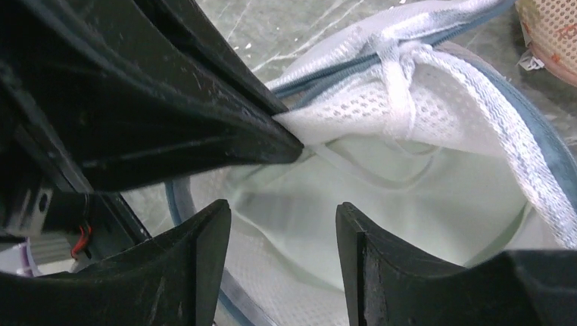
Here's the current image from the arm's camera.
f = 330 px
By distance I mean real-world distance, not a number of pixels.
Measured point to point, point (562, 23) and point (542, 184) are 167 mm apart.
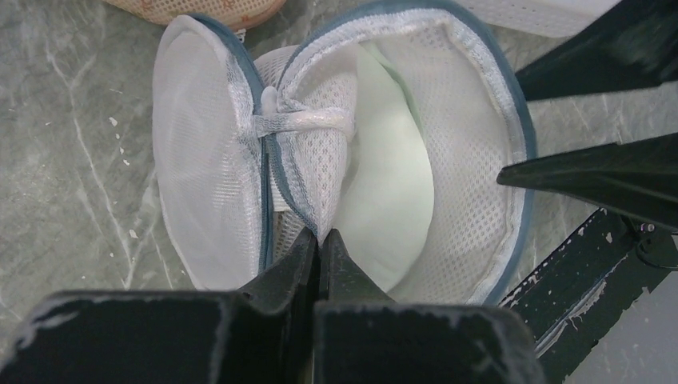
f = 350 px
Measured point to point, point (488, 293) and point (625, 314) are 325 mm apart.
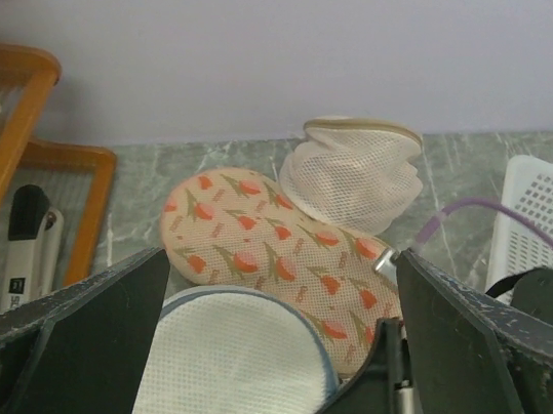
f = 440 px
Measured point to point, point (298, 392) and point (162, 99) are 414 mm apart.
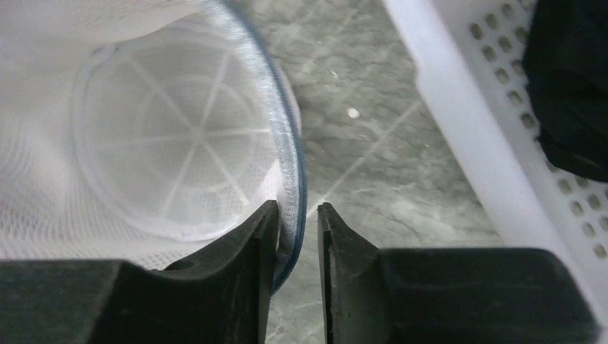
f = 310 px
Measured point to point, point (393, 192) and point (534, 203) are 116 mm apart.
